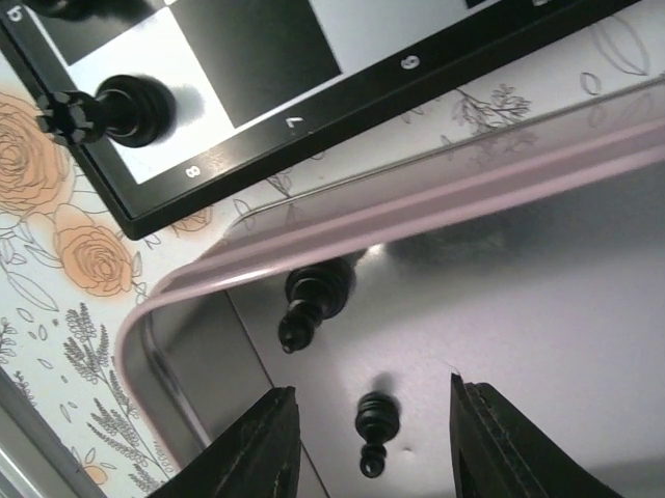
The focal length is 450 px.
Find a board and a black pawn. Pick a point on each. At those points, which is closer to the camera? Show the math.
Board: pixel (289, 73), depth: about 10.8 cm
Black pawn: pixel (377, 420), depth: about 15.1 cm
Comparison: 10.8 < 15.1
Closer: board
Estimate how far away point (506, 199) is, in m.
0.08
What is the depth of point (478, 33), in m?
0.10
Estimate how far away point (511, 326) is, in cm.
14.3
